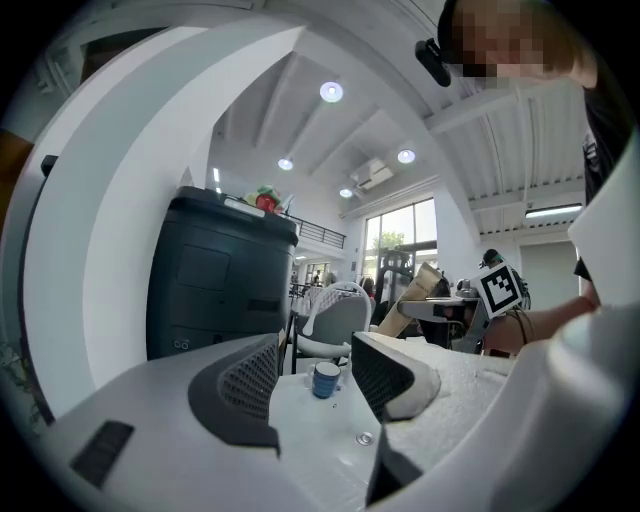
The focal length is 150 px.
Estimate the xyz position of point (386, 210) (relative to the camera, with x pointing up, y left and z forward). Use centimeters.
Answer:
(199.6, -290.4, 608.5)

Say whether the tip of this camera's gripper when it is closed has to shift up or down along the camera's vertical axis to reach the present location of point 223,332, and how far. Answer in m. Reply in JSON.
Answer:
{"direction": "down", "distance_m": 0.196}

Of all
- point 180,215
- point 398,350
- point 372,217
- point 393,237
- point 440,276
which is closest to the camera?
point 398,350

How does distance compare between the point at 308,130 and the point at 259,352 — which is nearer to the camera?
the point at 259,352

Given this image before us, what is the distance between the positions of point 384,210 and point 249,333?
6881 millimetres

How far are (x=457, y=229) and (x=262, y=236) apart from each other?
16.937ft

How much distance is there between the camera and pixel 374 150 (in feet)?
14.75

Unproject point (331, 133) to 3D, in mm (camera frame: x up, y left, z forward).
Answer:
(4107, -402, 4215)

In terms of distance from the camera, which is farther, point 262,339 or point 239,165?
point 239,165

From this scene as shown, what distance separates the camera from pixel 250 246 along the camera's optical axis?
1.640 feet

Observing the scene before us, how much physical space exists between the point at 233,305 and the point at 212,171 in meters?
6.54

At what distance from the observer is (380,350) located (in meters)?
0.07

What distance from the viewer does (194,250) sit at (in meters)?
0.39

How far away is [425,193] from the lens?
4.57 metres

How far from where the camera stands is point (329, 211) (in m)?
7.07

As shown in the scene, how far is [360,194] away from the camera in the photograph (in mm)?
6422

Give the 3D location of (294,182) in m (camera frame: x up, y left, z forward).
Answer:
(3.151, 1.059, 6.004)

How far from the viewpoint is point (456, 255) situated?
3.41 meters

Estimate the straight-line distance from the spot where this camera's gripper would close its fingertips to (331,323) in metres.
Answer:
0.68

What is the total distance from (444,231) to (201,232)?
17.783ft

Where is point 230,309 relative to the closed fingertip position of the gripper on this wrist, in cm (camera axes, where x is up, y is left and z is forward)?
(-12.0, 29.8, 32.8)

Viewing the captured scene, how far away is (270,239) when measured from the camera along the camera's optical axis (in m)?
0.55

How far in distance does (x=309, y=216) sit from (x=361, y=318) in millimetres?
6298

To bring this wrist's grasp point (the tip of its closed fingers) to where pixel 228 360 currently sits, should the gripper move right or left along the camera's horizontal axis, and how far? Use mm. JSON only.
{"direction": "left", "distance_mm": 47}

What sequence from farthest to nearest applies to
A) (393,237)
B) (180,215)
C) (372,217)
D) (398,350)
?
(372,217)
(393,237)
(180,215)
(398,350)

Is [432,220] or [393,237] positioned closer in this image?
[432,220]

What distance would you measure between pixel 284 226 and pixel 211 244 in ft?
0.83
